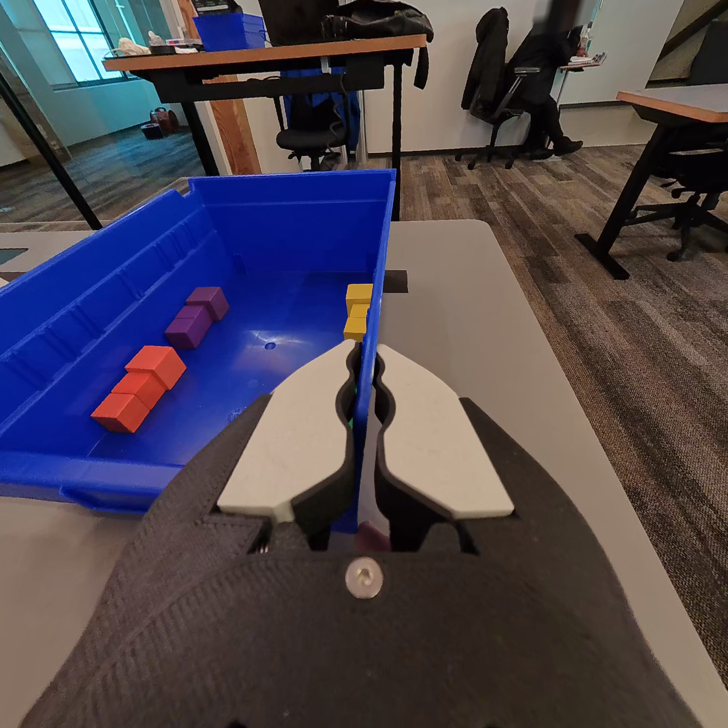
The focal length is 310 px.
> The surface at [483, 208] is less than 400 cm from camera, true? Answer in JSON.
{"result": true}
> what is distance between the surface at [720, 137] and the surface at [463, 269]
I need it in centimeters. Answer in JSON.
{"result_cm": 190.3}
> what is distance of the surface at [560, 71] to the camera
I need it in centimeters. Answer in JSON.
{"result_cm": 303.6}
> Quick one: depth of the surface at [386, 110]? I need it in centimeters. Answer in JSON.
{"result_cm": 353.1}
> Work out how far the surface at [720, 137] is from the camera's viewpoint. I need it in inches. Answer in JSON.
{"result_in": 51.3}
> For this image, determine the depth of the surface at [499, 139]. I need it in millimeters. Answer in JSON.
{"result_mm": 3660}
